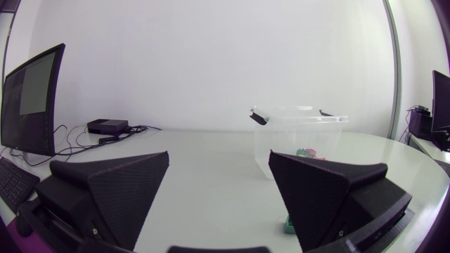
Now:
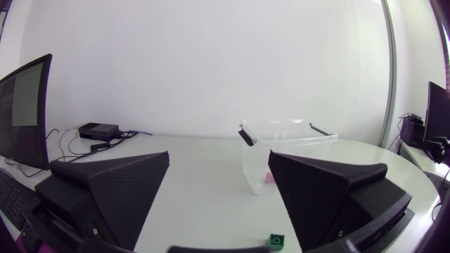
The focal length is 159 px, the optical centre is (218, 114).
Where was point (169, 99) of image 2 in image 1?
[179, 93]
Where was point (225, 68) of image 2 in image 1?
[233, 61]
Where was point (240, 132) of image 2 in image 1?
[252, 116]
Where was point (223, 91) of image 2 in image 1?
[232, 84]
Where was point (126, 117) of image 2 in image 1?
[136, 112]
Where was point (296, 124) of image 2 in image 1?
[306, 111]
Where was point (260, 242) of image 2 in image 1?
[277, 225]
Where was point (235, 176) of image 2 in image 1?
[247, 163]
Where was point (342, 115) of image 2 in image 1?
[350, 108]
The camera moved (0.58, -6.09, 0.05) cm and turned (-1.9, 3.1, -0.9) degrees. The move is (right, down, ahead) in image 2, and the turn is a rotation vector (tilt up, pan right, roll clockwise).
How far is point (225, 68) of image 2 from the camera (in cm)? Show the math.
Match in image 1: (233, 61)
Lens distortion: small
With the camera's turn undone = (233, 61) rotated by (1.9, -3.1, 0.9) degrees = (225, 55)
Disparity in y = 55 − 68 = -13 px
Pixels from centre = 55 − 114 = -59 px
Depth = (focal length × move down − pixels from centre × move ahead) / disparity = (159 × (-6.09) − (-59) × 0.05) / (-13) = (-968.31 − (-2.95)) / (-13) = -965.36 / (-13) = 74.3 cm
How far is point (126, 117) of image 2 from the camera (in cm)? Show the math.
Match in image 1: (136, 112)
Lens distortion: too large to triangulate
Depth ≈ 78.8 cm
